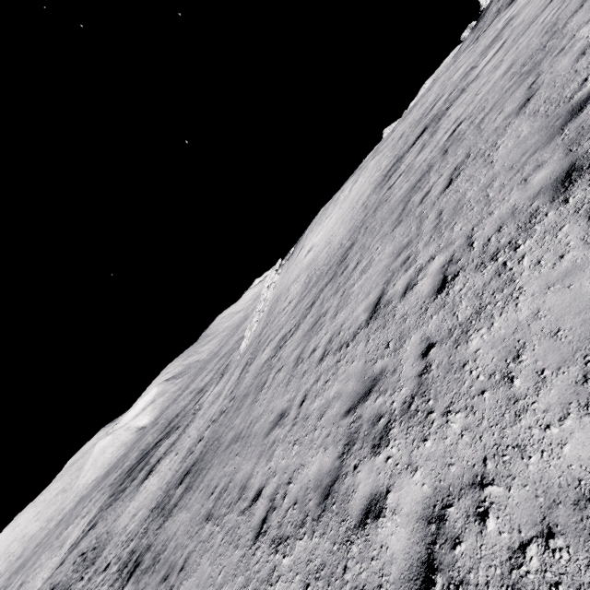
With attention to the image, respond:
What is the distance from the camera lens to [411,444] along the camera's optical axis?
12.4 feet

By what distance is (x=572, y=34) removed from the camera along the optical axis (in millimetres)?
6879

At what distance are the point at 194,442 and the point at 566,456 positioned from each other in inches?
868

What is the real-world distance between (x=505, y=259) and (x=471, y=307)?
0.85 metres

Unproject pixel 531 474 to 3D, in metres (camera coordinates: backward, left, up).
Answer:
(-2.49, -2.00, -1.51)

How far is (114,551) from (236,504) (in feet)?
69.8

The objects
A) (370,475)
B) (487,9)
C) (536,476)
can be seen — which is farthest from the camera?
(487,9)

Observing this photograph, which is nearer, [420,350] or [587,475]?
[587,475]

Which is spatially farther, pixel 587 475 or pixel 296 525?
pixel 296 525

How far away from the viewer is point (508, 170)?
5.70m

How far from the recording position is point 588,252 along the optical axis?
3227mm

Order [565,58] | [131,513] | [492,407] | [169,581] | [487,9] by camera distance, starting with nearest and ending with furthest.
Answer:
[492,407]
[565,58]
[169,581]
[131,513]
[487,9]

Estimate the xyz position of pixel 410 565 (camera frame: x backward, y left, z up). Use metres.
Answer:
(-2.91, -1.14, -2.67)

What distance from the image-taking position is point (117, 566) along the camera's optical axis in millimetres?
16922

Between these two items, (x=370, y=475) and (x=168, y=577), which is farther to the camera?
(x=168, y=577)

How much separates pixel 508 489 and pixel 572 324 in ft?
5.54

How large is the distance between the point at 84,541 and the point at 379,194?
4888 centimetres

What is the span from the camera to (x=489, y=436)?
9.78 ft

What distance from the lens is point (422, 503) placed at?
3.18 metres

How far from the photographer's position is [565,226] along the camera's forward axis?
12.1 ft

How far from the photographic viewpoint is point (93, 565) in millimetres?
23312

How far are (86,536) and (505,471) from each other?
52.0 meters

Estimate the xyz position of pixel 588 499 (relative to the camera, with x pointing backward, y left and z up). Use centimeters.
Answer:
(-211, -210, -146)
